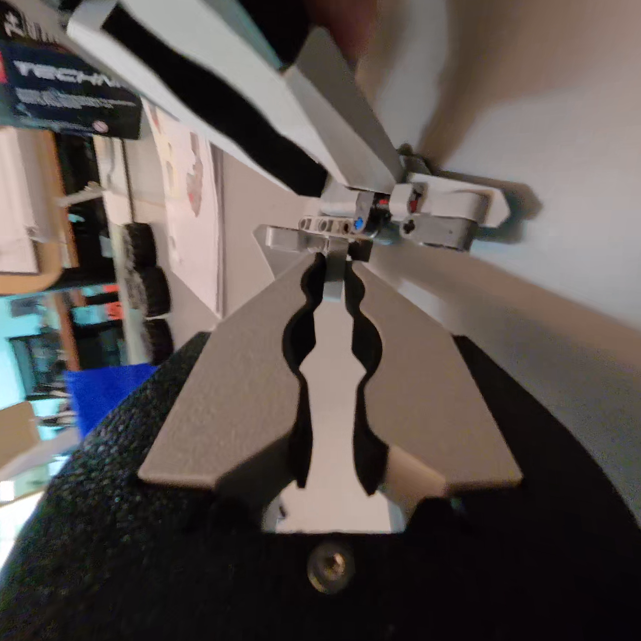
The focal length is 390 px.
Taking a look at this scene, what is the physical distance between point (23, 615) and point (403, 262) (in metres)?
0.13

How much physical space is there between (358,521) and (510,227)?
173 millimetres

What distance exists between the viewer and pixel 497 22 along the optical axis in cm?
10.1

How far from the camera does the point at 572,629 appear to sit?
4.6cm

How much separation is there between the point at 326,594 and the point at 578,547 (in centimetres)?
3.7

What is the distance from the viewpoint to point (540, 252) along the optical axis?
10.6 cm

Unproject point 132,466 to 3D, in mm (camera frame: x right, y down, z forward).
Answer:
(-32, 24, 69)

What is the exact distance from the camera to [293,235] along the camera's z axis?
0.15 metres

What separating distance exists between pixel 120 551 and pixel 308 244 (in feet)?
0.38

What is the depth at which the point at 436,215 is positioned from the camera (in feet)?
0.37

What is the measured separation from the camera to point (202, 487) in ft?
0.21

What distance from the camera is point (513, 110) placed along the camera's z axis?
10.3 centimetres

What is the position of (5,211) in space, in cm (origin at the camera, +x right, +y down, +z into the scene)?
(-32.8, -11.6, 41.1)

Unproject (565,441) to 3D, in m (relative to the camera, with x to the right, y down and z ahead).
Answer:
(0.045, 0.022, 0.070)

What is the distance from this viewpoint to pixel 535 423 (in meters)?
0.07

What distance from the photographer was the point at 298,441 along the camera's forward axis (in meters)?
0.07
